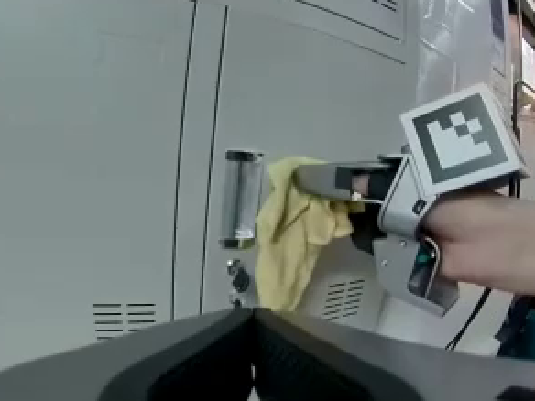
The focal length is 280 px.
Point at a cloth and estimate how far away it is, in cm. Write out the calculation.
Pixel: (294, 231)
Endpoints: (256, 233), (346, 237)
Size in pixels = √((346 - 256)² + (237 - 233)²) = 90 px
Real size ≈ 9.1 cm
Distance = focal length · real size / size in pixels = 280 · 9.1 / 90 = 28.3 cm
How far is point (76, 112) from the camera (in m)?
0.226
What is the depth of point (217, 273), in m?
0.295
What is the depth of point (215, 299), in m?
0.298
